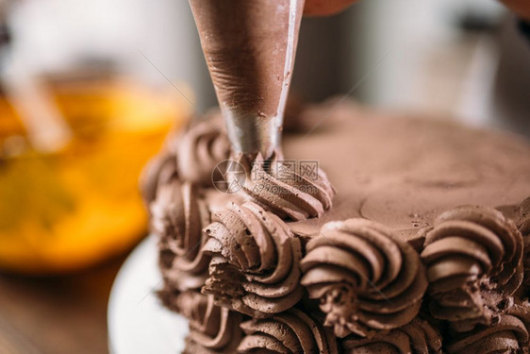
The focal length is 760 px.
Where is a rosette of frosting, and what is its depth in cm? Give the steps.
Pixel: (472, 265)
Edge pixels: (463, 329), (480, 207)
Size in the image = √((480 - 463)² + (329 - 207)²) = 123 px
Real size ≈ 4.0 cm
Distance from the camera = focal length × real size / size in the image = 760 × 4.0 / 123 = 24.7 cm
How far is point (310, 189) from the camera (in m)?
0.269
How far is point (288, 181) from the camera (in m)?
0.264
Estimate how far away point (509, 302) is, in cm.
26.2
